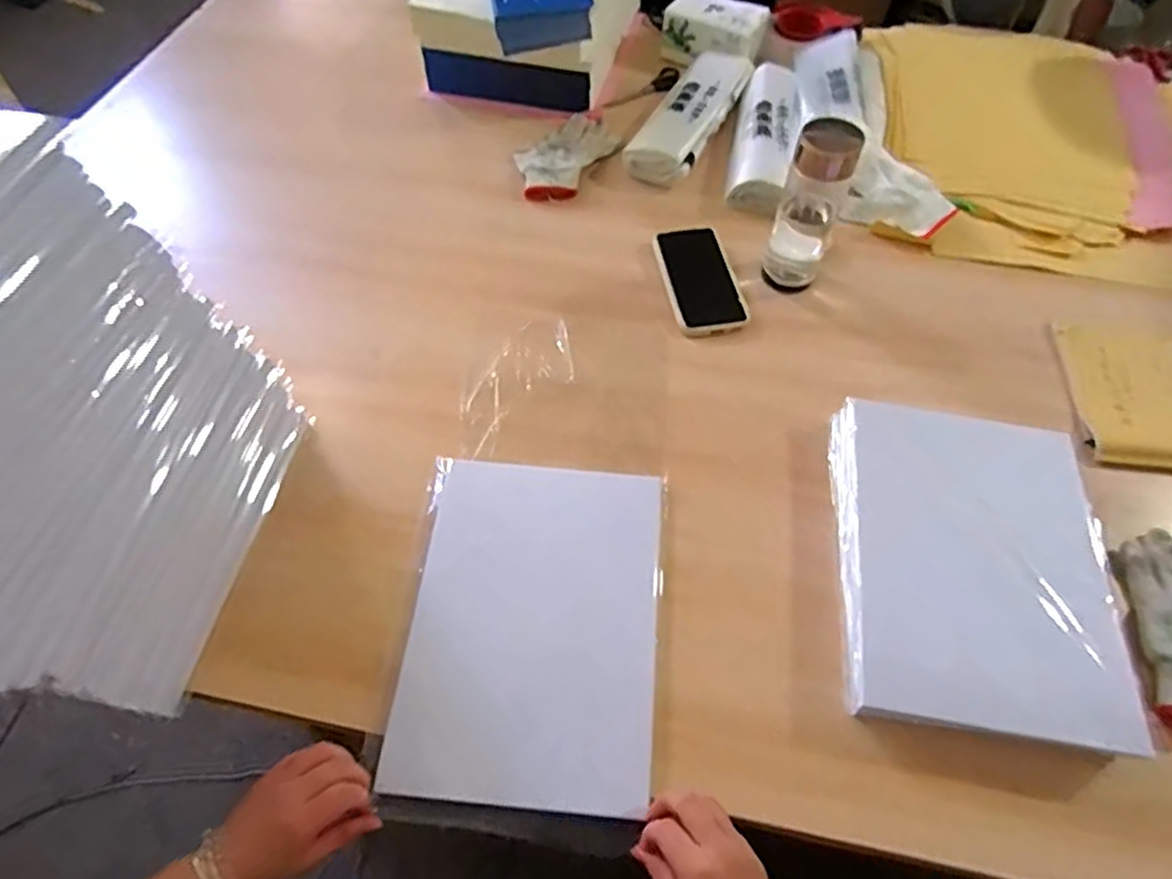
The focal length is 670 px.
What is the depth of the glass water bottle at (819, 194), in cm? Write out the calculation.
Edges: (839, 119), (781, 291)
Real size across the line of sight ≈ 20.5 cm
Size in the image = √((839 − 781)² + (291 − 119)²) = 182 px
Distance = focal length × real size ÷ size in the image = 670 × 20.5 ÷ 182 = 75.5 cm
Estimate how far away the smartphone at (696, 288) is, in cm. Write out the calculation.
Edges: (684, 230), (718, 333)
Real size across the line of sight ≈ 13.2 cm
Size in the image = √((718 − 684)² + (333 − 230)²) = 108 px
Distance = focal length × real size ÷ size in the image = 670 × 13.2 ÷ 108 = 81.9 cm
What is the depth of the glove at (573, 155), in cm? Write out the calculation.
Edges: (525, 197), (619, 137)
Real size across the line of sight ≈ 15.8 cm
Size in the image = √((619 − 525)² + (197 − 137)²) = 112 px
Distance = focal length × real size ÷ size in the image = 670 × 15.8 ÷ 112 = 94.5 cm
